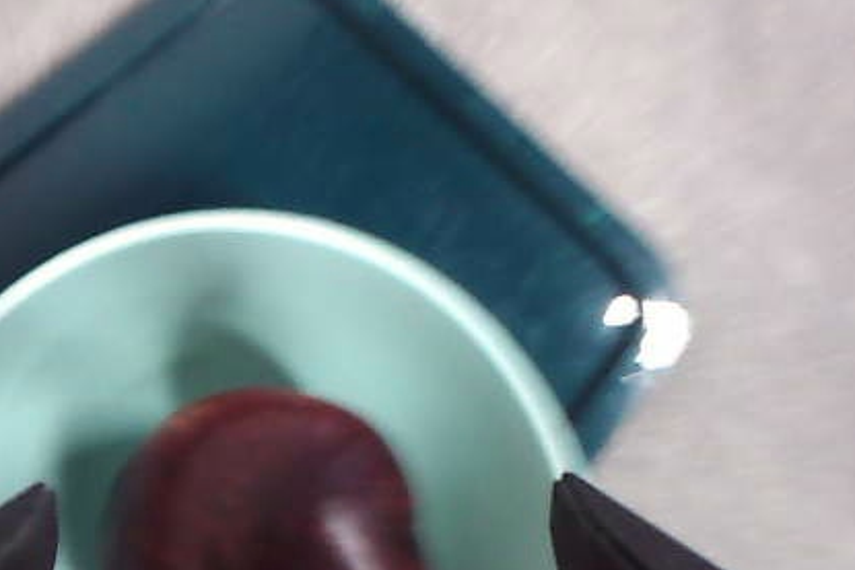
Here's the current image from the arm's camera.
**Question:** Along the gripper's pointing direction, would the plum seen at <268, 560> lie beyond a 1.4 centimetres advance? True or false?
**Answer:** True.

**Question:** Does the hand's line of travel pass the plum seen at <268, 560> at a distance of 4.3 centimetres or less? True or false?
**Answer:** True.

